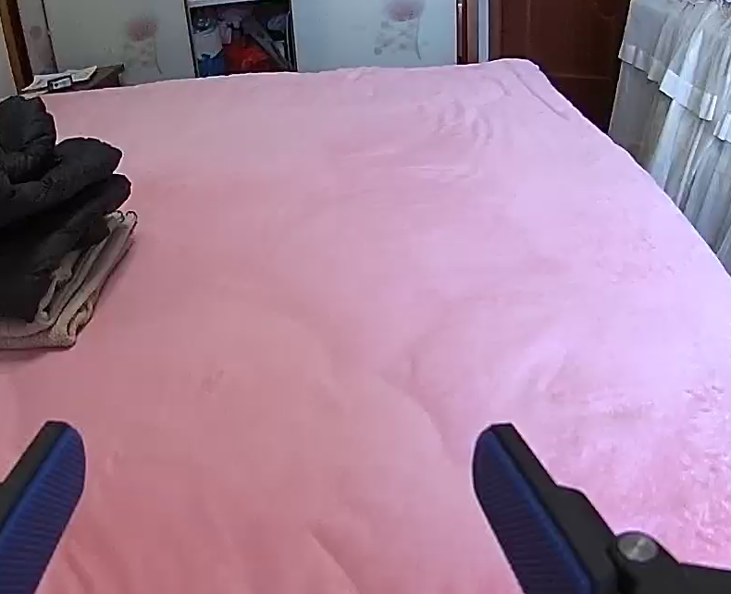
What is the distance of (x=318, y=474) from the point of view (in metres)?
0.417

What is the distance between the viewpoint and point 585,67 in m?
2.685

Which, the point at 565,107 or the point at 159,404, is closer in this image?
the point at 159,404

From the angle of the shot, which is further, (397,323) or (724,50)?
(724,50)

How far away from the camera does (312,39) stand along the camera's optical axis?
212.0 centimetres

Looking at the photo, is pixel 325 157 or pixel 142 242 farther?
pixel 325 157

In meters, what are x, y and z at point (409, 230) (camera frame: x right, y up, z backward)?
(0.054, 0.080, -0.692)

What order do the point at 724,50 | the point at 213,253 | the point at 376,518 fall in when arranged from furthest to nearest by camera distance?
the point at 724,50 > the point at 213,253 > the point at 376,518

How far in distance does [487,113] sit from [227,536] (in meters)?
0.922

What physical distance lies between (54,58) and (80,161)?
6.550 feet

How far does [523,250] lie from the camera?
64.5cm

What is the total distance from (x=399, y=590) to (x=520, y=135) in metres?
0.808

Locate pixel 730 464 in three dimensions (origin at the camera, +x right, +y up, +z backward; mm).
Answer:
(312, -141, -392)

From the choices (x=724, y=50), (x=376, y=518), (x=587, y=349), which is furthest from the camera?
(x=724, y=50)

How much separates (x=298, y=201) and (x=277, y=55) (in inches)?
68.06

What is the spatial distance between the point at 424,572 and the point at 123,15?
237.1 cm

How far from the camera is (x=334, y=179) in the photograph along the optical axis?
816 millimetres

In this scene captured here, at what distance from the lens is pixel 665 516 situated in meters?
0.363

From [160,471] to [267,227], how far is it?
1.240ft

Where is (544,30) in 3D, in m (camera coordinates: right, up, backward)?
(0.959, 1.334, -2.583)

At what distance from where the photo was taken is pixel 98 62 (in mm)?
2105

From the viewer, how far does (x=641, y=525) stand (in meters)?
0.360

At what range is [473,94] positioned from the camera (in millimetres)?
1154
